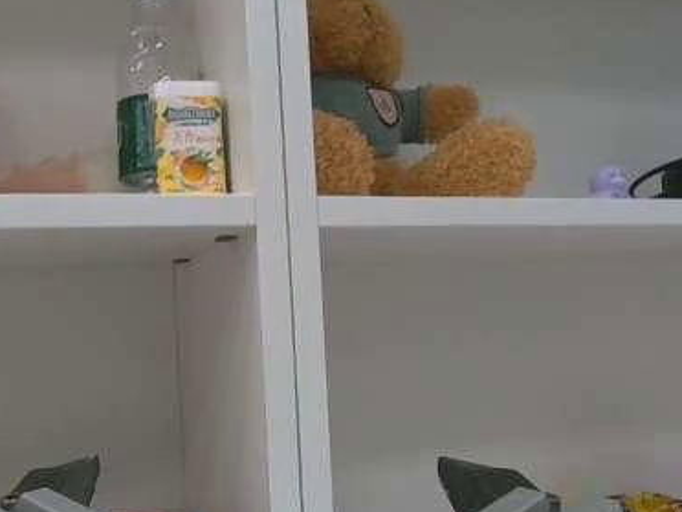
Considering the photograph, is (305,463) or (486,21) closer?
(305,463)

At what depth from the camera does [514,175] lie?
522 millimetres

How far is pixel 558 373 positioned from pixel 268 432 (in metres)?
0.47

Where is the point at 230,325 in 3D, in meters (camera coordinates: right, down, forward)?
(-0.073, 0.046, 0.464)

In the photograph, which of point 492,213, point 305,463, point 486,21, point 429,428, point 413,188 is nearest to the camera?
point 305,463

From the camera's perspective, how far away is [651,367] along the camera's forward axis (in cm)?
83.2

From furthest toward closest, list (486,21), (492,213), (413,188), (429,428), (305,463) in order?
(486,21)
(429,428)
(413,188)
(492,213)
(305,463)

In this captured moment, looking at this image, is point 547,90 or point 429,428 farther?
point 547,90

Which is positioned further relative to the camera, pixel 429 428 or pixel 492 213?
pixel 429 428

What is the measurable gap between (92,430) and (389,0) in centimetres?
50.2

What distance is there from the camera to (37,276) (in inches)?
22.50

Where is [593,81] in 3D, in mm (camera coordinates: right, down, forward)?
(270, -188, 838)

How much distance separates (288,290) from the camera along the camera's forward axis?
0.41 meters

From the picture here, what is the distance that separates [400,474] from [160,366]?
0.26 metres

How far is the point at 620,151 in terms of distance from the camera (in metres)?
0.85

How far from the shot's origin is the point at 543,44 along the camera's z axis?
32.11 inches

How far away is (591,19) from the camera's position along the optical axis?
845mm

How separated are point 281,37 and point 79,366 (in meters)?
0.33

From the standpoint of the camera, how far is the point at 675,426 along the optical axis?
0.84m

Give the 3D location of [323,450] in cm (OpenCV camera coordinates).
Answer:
(-1.0, 11.2, 41.0)

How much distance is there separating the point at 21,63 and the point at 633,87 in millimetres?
651

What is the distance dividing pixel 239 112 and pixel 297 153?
47mm

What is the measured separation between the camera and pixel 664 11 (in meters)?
0.89
